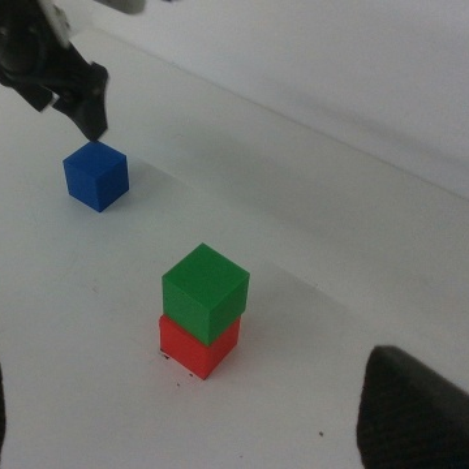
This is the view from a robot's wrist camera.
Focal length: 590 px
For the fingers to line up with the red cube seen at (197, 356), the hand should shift 32 millimetres right.
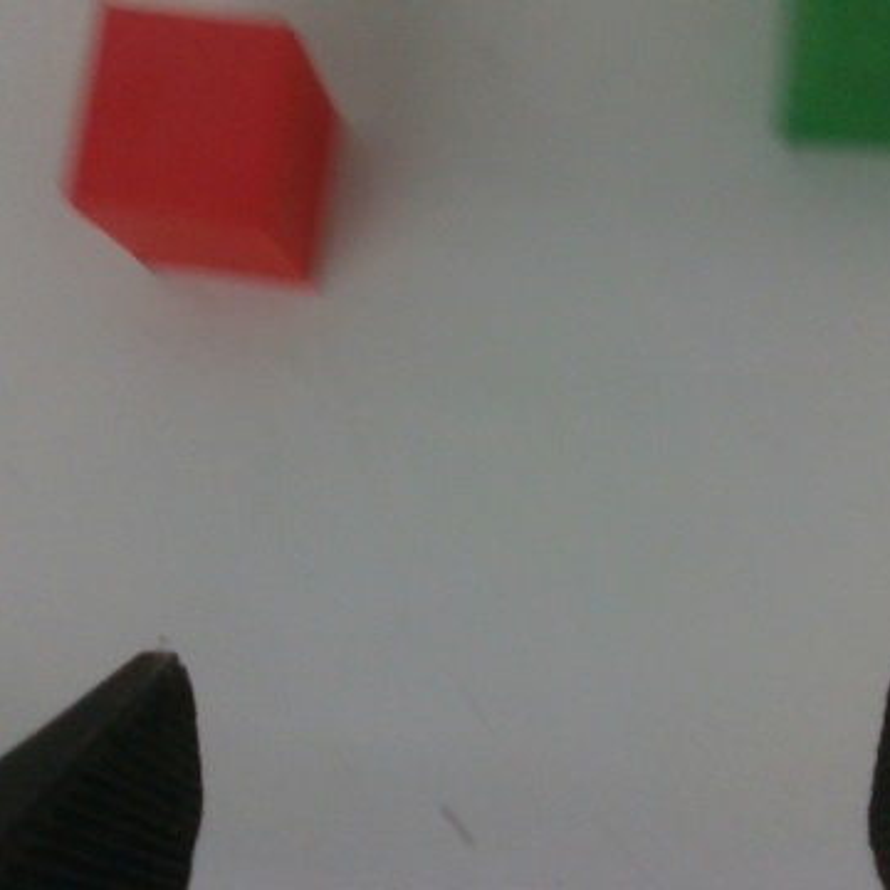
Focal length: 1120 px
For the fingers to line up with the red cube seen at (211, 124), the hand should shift 70 millimetres left.
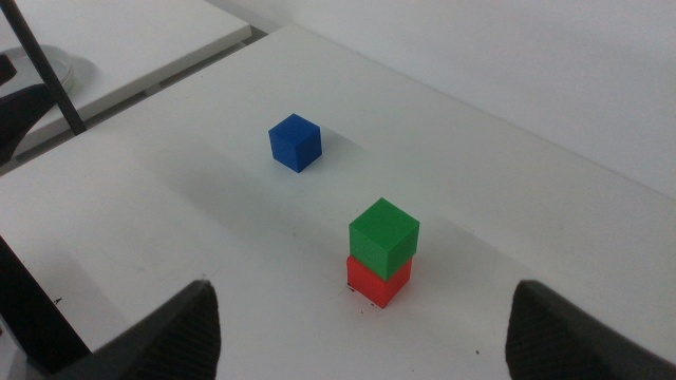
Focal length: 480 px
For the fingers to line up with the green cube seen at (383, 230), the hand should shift 36 millimetres right.
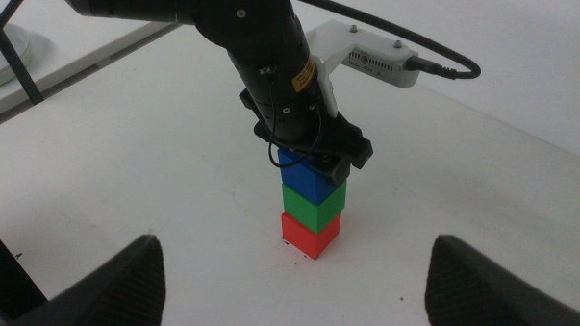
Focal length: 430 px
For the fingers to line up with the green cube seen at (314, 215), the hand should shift 35 millimetres right.
